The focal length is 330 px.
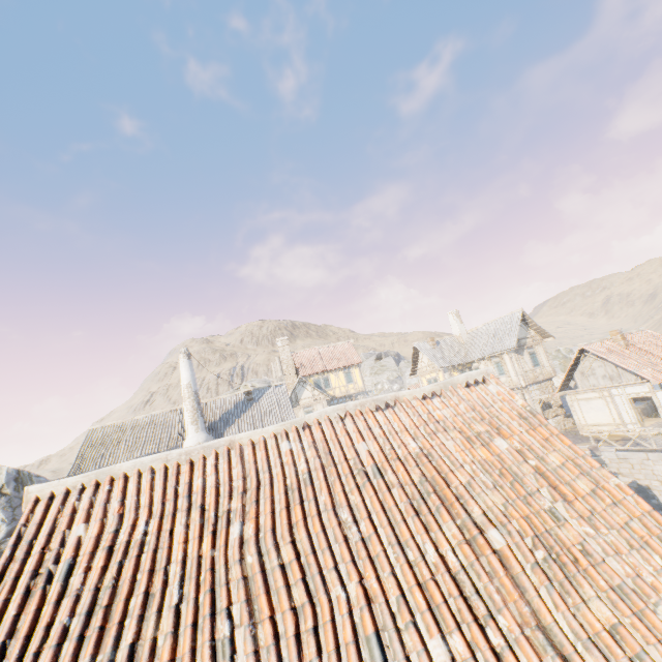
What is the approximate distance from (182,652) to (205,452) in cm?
239

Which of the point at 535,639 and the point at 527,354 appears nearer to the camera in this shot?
the point at 535,639

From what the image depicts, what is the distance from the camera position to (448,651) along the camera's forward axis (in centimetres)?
308

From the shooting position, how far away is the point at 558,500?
14.0 feet

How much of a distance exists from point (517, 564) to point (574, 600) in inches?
20.9

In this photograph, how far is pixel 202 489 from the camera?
4645 mm

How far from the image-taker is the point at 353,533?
13.3 feet

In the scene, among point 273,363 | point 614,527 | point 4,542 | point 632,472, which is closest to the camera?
point 614,527

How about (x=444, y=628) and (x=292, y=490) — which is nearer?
(x=444, y=628)

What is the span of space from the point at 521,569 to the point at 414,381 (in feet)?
213

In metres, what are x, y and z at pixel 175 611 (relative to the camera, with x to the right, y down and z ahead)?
(-1.62, 2.93, 3.45)

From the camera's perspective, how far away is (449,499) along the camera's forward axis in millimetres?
4348

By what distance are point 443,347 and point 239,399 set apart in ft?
63.7

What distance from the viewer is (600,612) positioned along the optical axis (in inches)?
129

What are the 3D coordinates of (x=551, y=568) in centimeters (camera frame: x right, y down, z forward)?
(241, 260, 362)

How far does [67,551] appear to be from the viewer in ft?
13.2

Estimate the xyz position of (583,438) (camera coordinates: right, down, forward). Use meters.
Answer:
(17.02, 7.21, 22.28)

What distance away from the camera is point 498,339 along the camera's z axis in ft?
93.0

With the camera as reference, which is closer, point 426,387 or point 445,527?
point 445,527

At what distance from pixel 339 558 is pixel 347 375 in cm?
3155

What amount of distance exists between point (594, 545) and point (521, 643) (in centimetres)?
151

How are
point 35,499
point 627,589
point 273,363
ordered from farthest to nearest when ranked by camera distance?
point 273,363 > point 35,499 > point 627,589

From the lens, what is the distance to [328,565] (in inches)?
148
